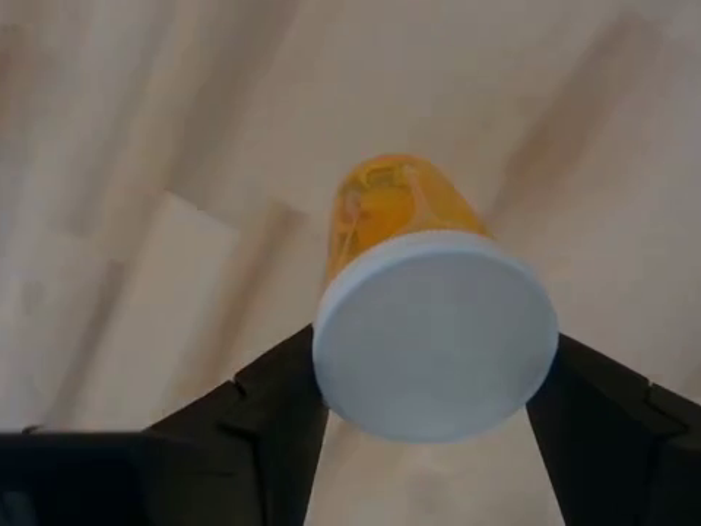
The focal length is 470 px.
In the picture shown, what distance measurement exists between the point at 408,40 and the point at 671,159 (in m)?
0.12

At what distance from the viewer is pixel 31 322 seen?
0.882ft

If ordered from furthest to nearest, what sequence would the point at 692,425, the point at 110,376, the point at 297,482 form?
the point at 110,376 → the point at 297,482 → the point at 692,425

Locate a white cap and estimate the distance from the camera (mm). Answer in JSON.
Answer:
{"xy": [435, 336], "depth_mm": 82}

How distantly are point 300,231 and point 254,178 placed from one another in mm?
31

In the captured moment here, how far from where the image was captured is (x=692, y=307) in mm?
196

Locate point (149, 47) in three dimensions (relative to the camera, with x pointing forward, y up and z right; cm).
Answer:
(20.9, 9.2, -8.6)

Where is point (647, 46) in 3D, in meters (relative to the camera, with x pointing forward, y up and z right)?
(0.170, 0.083, 0.113)

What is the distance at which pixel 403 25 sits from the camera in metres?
0.19

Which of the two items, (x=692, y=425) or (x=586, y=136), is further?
(x=586, y=136)

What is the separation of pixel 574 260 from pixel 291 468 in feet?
0.55

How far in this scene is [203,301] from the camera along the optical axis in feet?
0.80

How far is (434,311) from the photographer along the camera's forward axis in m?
0.08

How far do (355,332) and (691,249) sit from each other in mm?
180

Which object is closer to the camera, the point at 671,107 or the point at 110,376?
the point at 671,107

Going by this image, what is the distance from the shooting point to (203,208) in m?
0.23

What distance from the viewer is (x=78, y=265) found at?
0.25m

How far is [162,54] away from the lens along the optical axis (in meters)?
0.21
